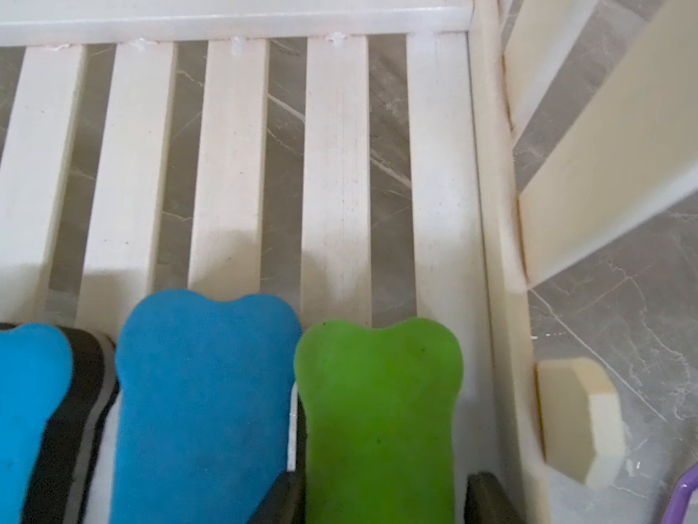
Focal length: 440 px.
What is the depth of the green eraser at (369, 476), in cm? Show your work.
Actual size ≈ 3.0 cm
Edge pixels: (304, 477), (454, 475)
Size in pixels = √((454 − 304)² + (477 − 475)²) = 150 px
Distance = focal length × actual size ÷ size in pixels = 440 × 3.0 ÷ 150 = 8.8 cm
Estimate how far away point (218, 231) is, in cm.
12.7
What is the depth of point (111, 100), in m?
0.139
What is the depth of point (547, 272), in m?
0.099
